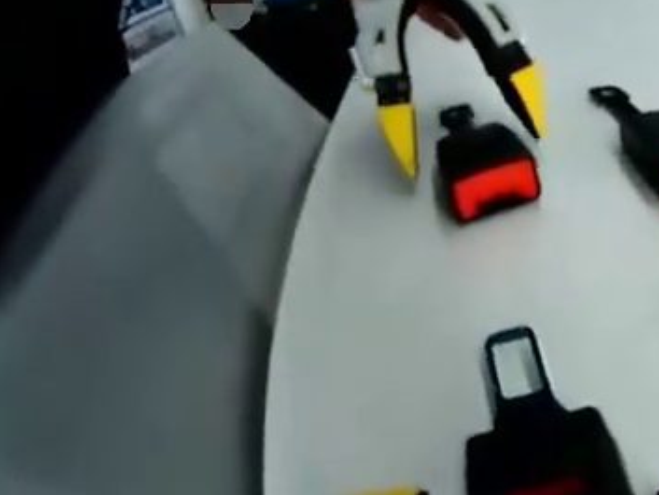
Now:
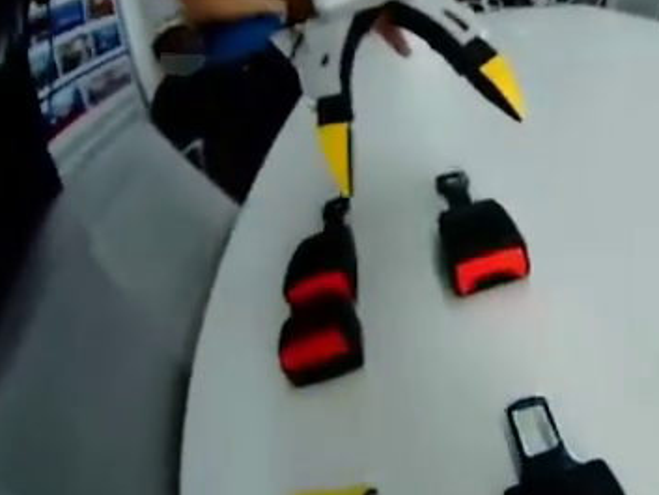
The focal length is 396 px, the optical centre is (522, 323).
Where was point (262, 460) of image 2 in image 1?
[413, 400]
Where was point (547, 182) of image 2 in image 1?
out of view
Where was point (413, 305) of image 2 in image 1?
[606, 210]
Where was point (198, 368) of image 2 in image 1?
[296, 289]
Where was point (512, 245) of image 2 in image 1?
out of view
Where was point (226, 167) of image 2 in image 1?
hidden
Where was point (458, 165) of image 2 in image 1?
[602, 83]
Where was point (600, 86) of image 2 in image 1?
out of view
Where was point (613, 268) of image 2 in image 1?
out of view
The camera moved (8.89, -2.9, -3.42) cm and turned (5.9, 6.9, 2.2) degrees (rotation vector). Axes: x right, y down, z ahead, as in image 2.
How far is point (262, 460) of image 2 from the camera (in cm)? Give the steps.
In image 1: (413, 400)
Lens distortion: too large to triangulate
Depth by eye ≈ 18.5 cm
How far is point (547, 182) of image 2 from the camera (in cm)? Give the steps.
In image 1: out of view, so can't triangulate
Depth by eye ≈ 33.1 cm
